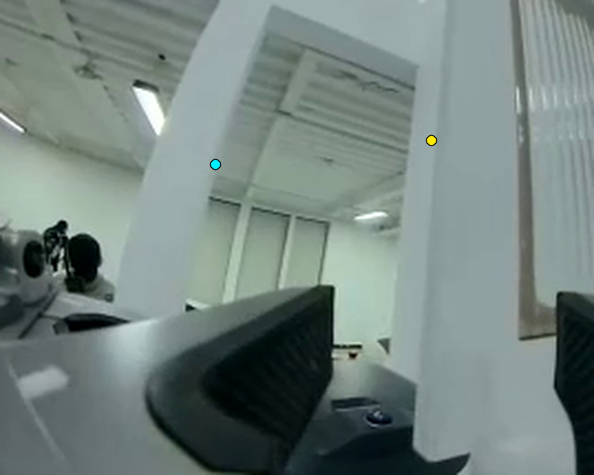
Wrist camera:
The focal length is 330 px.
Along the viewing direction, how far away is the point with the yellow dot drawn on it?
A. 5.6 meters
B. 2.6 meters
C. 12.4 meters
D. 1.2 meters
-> D. 1.2 meters
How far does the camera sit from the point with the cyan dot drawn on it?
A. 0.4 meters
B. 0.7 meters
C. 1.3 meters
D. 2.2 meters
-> C. 1.3 meters
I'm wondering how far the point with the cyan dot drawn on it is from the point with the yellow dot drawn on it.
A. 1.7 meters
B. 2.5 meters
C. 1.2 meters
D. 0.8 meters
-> D. 0.8 meters
